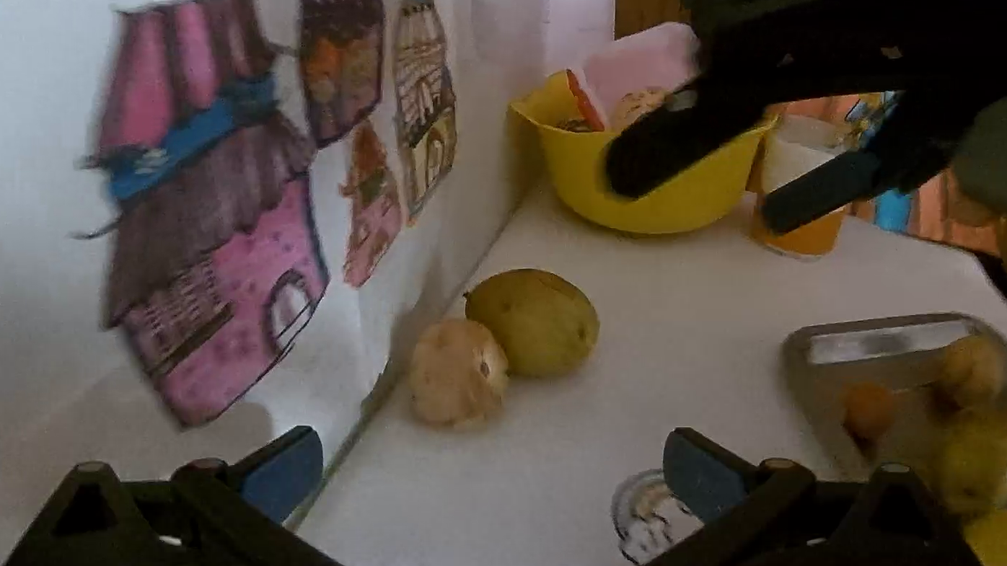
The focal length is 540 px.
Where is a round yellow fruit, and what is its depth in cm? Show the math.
Location: (542, 320)
Edge pixels: (500, 274), (575, 368)
Span in the image = sqrt((575 - 500)^2 + (368 - 274)^2) = 120 px
Actual span: about 5.9 cm
Distance from the camera = focal length * actual span / span in the image = 540 * 5.9 / 120 = 26.6 cm
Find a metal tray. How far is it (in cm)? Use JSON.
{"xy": [899, 350], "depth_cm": 27.4}
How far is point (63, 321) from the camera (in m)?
0.088
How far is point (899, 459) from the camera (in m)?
0.203
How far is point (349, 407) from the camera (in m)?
0.198
